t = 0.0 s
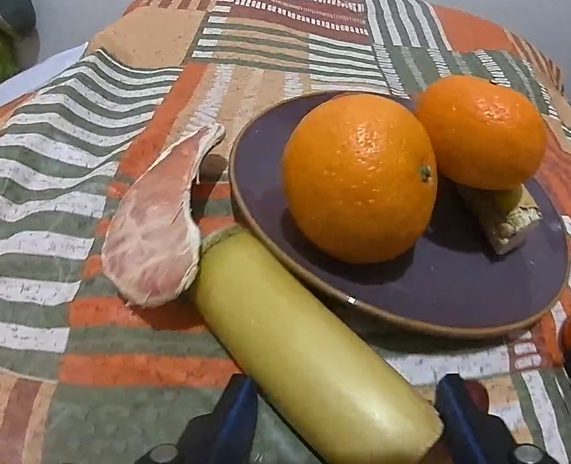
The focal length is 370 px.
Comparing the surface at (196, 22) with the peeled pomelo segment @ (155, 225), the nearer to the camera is the peeled pomelo segment @ (155, 225).
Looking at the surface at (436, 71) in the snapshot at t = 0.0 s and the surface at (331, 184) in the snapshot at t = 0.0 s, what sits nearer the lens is the surface at (331, 184) in the snapshot at t = 0.0 s.
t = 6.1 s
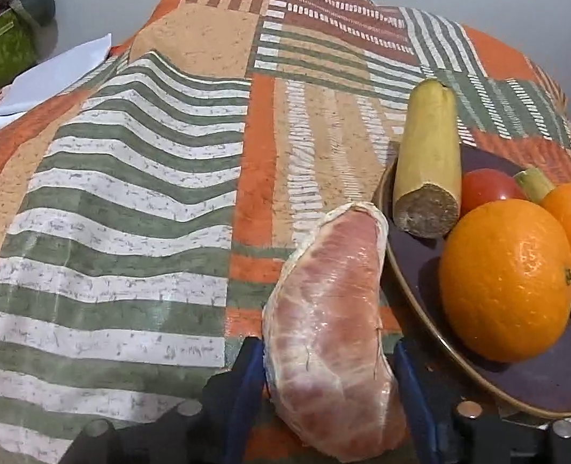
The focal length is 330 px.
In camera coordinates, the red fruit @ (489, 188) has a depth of 13.9 cm.
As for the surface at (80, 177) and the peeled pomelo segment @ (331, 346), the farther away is the surface at (80, 177).
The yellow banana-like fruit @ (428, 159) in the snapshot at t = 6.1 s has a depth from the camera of 14.3 cm.
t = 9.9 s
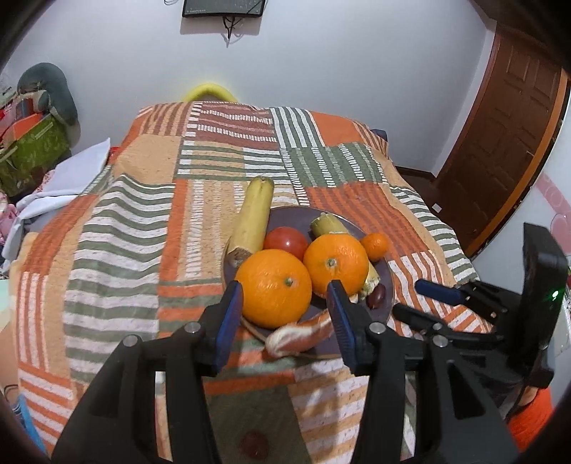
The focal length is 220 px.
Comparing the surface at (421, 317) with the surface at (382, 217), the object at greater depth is the surface at (382, 217).
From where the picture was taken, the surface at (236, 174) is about 36.2 cm away.
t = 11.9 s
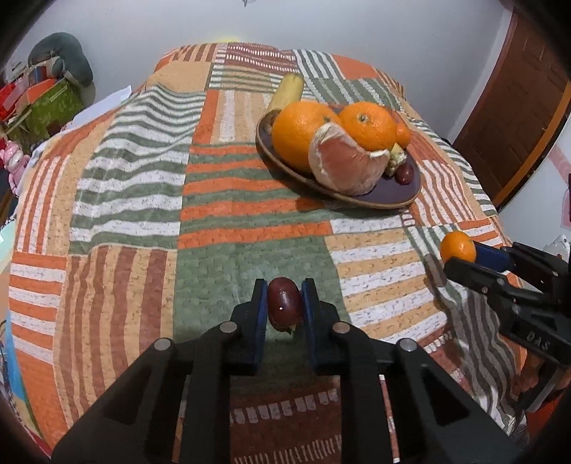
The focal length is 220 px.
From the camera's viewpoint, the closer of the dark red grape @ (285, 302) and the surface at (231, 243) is the dark red grape @ (285, 302).
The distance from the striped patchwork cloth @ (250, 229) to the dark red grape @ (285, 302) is 6.9 cm.
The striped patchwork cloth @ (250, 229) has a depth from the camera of 15.9 cm.
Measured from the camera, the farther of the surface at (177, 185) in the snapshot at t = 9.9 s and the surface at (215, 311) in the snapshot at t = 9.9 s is the surface at (177, 185) in the snapshot at t = 9.9 s.
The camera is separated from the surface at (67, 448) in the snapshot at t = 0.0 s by 9.9 cm.
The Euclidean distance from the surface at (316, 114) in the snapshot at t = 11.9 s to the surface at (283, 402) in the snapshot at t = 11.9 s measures 19.7 cm.
